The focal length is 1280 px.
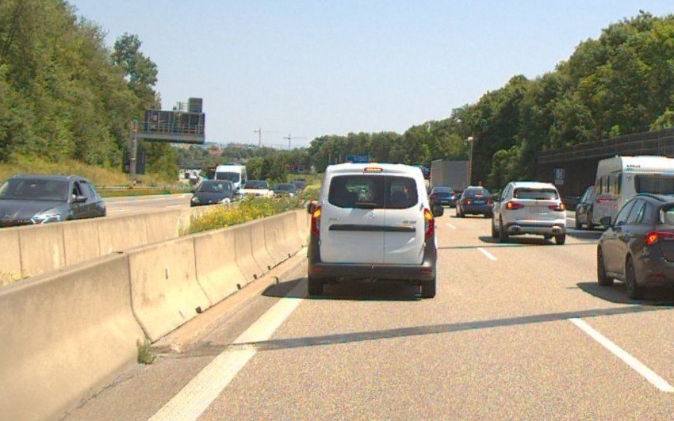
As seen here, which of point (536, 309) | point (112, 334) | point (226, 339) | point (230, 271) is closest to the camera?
point (112, 334)

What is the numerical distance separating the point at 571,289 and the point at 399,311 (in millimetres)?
4752

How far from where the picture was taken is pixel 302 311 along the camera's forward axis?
15.5 m

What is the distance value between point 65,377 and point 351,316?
6.67m

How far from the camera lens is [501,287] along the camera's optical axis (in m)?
19.9

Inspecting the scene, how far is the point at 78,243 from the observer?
18.2m

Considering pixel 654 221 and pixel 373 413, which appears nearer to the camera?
pixel 373 413

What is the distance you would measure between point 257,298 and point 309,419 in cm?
878

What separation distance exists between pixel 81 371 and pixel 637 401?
3961 millimetres

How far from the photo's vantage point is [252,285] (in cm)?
1833

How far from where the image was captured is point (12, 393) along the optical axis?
25.1 ft

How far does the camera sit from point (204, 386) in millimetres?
9766

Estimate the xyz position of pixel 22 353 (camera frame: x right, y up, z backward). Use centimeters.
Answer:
(-191, -83, -805)

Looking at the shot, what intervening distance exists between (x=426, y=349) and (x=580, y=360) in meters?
1.49

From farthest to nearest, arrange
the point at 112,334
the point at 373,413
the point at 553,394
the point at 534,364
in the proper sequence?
the point at 534,364 → the point at 112,334 → the point at 553,394 → the point at 373,413

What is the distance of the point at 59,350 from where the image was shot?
29.1 feet

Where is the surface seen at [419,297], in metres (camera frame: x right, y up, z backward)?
(1.16, -1.16, -17.87)

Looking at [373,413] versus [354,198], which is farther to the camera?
[354,198]

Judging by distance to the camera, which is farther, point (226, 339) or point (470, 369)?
point (226, 339)

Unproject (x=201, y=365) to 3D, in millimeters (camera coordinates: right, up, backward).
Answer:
(-1111, -1228, -10817)

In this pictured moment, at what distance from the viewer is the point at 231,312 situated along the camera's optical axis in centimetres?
1466

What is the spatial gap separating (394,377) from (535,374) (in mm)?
1156

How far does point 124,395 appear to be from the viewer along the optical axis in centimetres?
934
